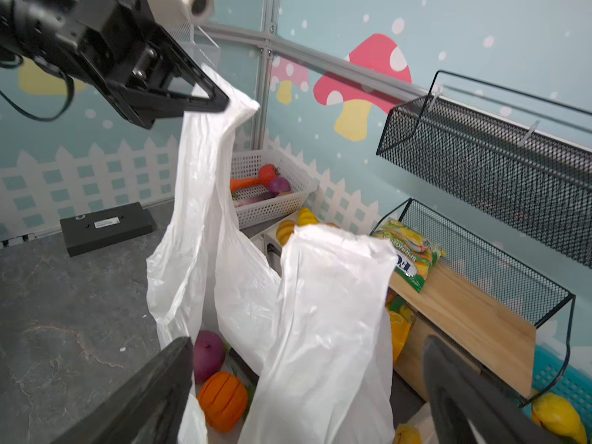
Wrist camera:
Q1. In terms of distance from the camera, does point column 462, row 274 exceed point column 156, row 283?
A1. Yes

Q2. In terms of distance from the camera, does point column 582, row 399 exceed point column 446, row 352?
A2. Yes

Q3. In terms of distance from the camera, does point column 143, row 335 exceed point column 33, row 32?
A3. Yes

Q4. Where along the depth axis is point column 399, row 337, counting from the camera? A rough figure will do.
A4. 46 centimeters

Q5. What's the distance between point column 156, row 283 and point column 399, row 337? A rough figure will do.
A5. 41 centimeters

Q6. What's the straight distance from point column 462, row 274 over to point column 446, row 352? A rough figure will do.
A6. 60 centimeters

